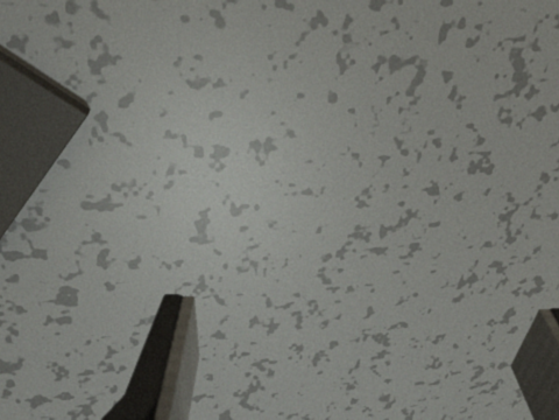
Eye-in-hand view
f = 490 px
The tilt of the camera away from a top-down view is 31°.
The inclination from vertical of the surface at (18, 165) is 90°.
